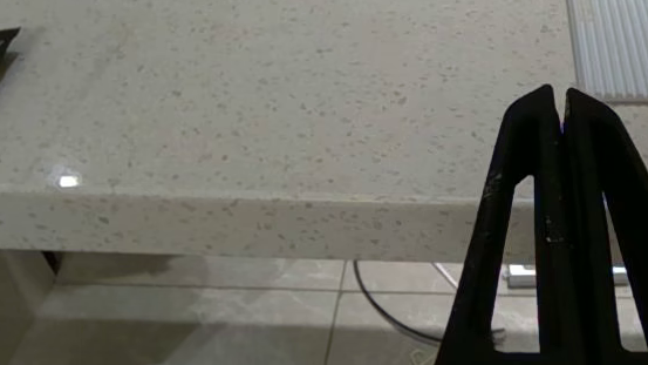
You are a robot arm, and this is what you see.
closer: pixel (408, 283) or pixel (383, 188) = pixel (383, 188)
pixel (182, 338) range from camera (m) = 1.45
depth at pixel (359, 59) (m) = 0.39
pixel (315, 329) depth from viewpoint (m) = 1.41
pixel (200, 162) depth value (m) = 0.35
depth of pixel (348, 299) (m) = 1.44
